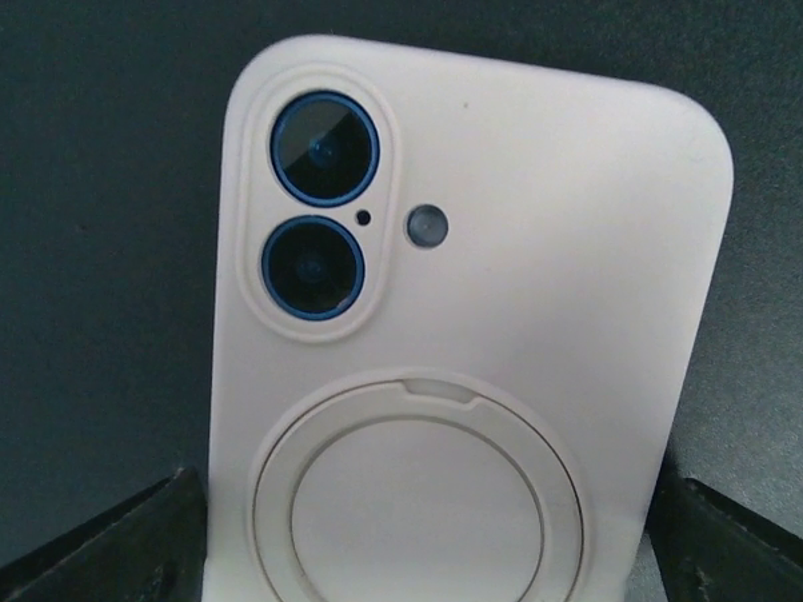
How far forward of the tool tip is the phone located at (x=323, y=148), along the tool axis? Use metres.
Approx. 0.008 m.

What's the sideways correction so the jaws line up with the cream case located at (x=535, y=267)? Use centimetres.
Right: 1.5 cm.

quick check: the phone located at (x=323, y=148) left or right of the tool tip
Left.

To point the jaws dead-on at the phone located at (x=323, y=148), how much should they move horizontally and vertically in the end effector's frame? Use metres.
Left: 0.016 m and up: 0.061 m.

